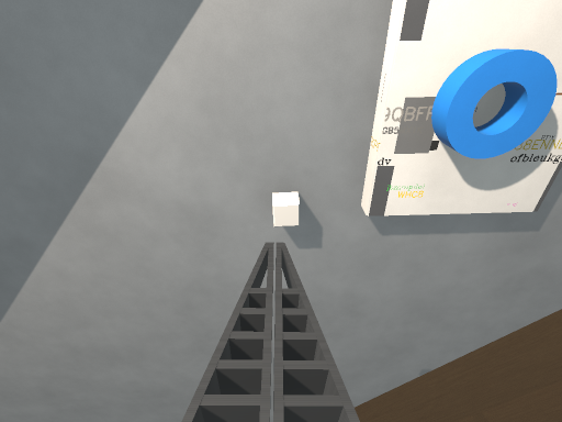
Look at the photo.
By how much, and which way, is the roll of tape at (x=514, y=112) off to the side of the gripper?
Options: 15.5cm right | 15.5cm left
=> 15.5cm right
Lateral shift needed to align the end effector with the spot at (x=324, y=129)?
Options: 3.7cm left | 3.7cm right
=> 3.7cm right
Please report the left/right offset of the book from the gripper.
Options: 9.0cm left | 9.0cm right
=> 9.0cm right
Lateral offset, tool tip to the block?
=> 0.7cm right
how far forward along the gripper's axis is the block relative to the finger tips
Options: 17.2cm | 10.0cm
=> 10.0cm
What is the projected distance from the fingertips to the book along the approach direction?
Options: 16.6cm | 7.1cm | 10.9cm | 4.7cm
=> 10.9cm
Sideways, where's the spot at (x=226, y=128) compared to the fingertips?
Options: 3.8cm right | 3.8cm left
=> 3.8cm left
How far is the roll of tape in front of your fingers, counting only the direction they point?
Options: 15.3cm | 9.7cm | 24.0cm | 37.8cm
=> 9.7cm
